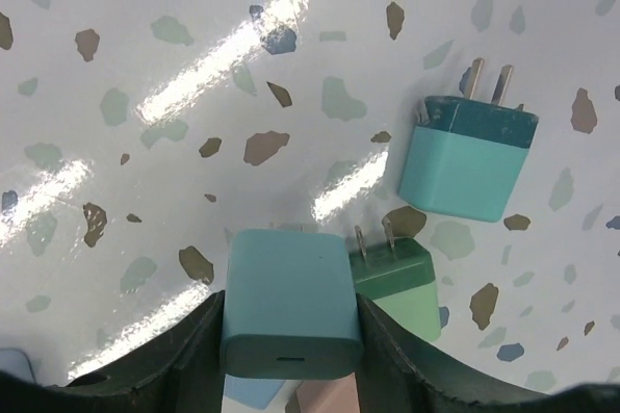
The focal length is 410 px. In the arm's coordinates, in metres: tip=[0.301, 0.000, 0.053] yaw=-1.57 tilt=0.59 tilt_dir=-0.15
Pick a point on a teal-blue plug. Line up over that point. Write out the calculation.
Teal-blue plug: pixel (289, 302)
Going straight down, the gripper lands at: (291, 305)
Error right in the image ≈ -0.003 m
Error up in the image ≈ 0.010 m
Image right, in the arm's axes = (cos(yaw), sin(yaw)) = (cos(-1.57), sin(-1.57)) = (0.001, -1.000)
Image up, in the arm's axes = (-sin(yaw), cos(yaw)) = (1.000, 0.001)
Move = error right · image right + error up · image up = -0.003 · (0.001, -1.000) + 0.010 · (1.000, 0.001) = (0.010, 0.003) m
Goal = tip + move = (0.301, 0.000) + (0.010, 0.003) = (0.311, 0.003) m
Length of the move = √(0.010² + 0.003²) = 0.010 m
Lined up to begin with (within 0.02 m)? 0.010 < 0.02, so yes
